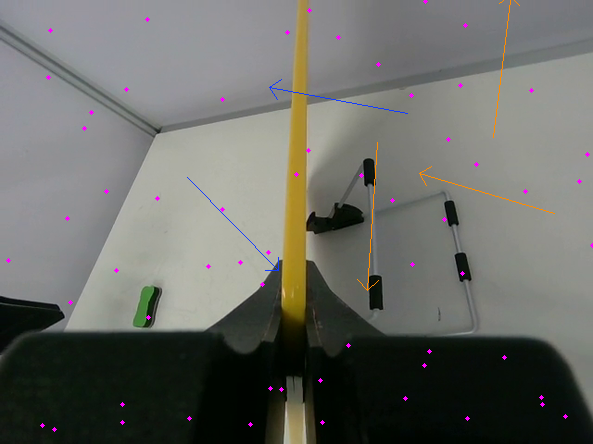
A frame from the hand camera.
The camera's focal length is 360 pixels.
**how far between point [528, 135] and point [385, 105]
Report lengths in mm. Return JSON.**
{"estimate_mm": 191}

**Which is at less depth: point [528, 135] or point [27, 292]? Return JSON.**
{"estimate": "point [528, 135]"}

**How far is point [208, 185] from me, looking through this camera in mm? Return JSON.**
{"estimate_mm": 691}

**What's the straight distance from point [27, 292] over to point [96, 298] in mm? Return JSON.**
{"estimate_mm": 184}

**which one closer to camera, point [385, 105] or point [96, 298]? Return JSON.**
{"estimate": "point [385, 105]"}

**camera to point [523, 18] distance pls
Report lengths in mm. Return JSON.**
{"estimate_mm": 385}

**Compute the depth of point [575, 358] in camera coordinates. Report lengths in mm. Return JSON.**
{"estimate_mm": 270}

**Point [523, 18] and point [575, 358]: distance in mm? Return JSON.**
{"estimate_mm": 345}

